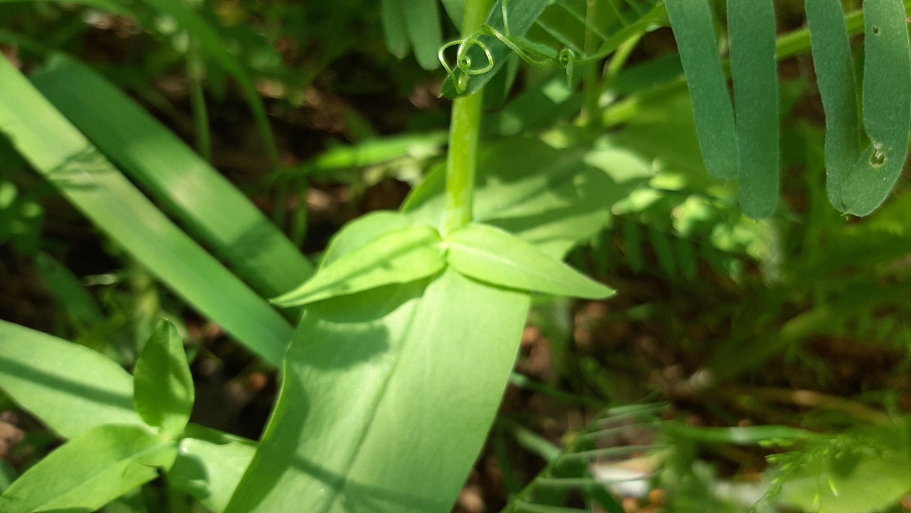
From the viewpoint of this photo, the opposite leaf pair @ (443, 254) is 7 in away.
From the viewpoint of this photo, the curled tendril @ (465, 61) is 5 in away.
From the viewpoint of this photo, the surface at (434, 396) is 6 in away.
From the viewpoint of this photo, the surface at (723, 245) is 8 in away.
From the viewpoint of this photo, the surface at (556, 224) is 7 in away.
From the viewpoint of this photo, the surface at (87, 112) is 7 in away.
